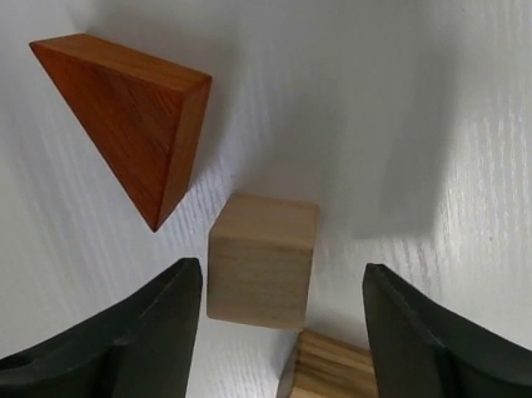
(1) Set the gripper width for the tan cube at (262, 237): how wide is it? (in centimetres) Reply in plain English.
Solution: The tan cube at (262, 237): about 2.9 cm.
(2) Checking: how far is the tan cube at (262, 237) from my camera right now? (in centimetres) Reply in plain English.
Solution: Approximately 13.7 cm.
